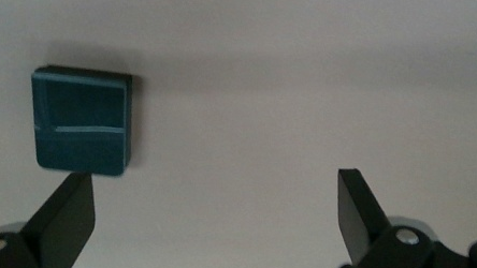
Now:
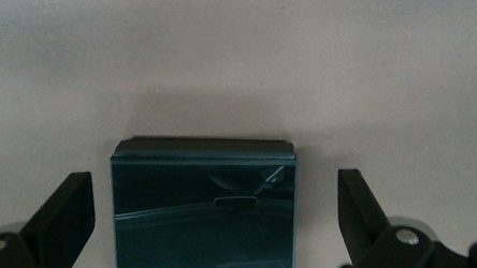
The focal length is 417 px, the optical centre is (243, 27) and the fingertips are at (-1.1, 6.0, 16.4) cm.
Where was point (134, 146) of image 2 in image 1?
[45, 69]
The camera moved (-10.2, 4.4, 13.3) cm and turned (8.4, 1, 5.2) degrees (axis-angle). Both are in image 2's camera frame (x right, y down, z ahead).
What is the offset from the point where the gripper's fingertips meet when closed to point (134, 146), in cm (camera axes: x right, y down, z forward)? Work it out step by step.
Match in image 1: (45, 69)
Lens distortion: small
Without the rotation = (45, 69) rotated by (-8.4, -1, -5.2) degrees = (38, 152)
Shift in x = 38 - 134 = -96 px
Pixels from centre = 38 - 243 = -205 px
Depth = (focal length * move right - pixels from centre * move ahead) / shift = (417 * (-10.2) - (-205) * 13.3) / (-96) = (-4253.4 - (-2726.5)) / (-96) = -1526.9 / (-96) = 15.9 cm
Right of the camera = (x - centre x) * depth / focal length = (134 - 243) * 15.9 / 417 = -4.2 cm
Down from the camera = (y - centre y) * depth / focal length = (146 - 27) * 15.9 / 417 = 4.5 cm
From the fingertips = (right, down, depth) - fingertips = (-4.2, 4.5, 15.9) - (-1.1, 6.0, 16.4) = (-3.1, -1.5, -0.5) cm
Would the fingertips close on that exact spot? maybe
